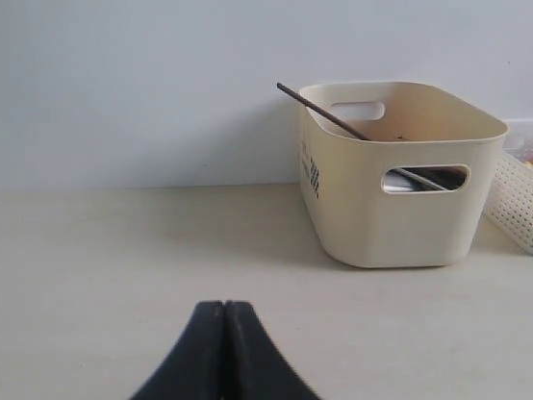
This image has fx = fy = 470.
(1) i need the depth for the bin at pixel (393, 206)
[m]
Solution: 0.460 metres
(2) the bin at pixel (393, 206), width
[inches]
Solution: 8.8 inches
